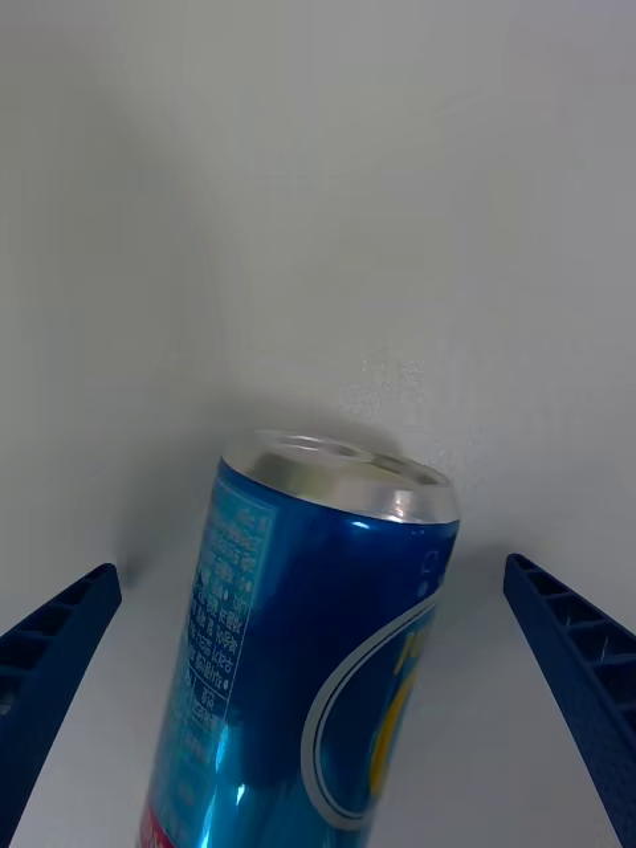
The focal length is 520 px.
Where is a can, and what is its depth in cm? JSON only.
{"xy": [312, 649], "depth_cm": 9.1}
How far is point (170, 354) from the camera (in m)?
0.136
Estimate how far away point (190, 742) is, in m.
0.100
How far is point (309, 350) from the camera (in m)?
0.137
